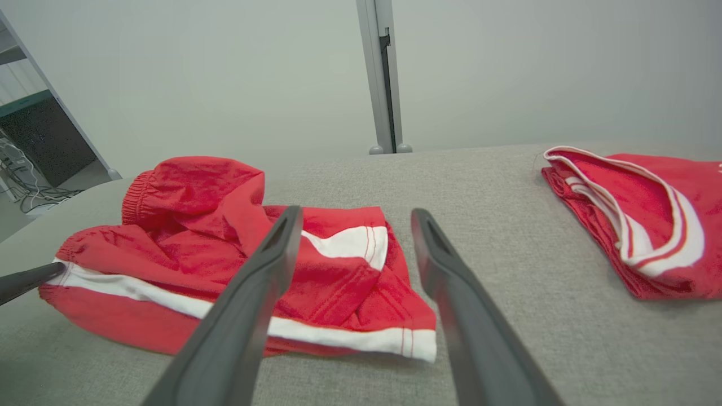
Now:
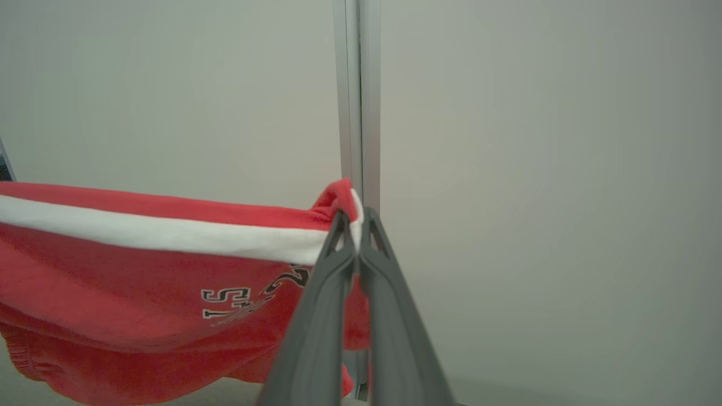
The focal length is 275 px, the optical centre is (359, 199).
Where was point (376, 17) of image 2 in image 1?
out of view
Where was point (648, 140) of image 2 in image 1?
out of view
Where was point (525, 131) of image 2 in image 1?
out of view
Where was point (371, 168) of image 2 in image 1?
out of view
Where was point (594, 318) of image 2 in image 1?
[607, 43]
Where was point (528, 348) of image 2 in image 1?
[545, 89]
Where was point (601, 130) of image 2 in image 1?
out of view
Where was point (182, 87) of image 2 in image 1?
out of view
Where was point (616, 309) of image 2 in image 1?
[627, 30]
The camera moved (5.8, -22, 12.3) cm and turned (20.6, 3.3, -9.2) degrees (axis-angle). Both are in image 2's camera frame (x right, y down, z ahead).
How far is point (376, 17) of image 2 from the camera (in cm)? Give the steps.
Same point in image 1: out of view, so can't triangulate
Estimated depth: about 40.5 cm
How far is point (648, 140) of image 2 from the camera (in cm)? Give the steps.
Same point in image 1: out of view, so can't triangulate
Estimated depth: about 36.4 cm
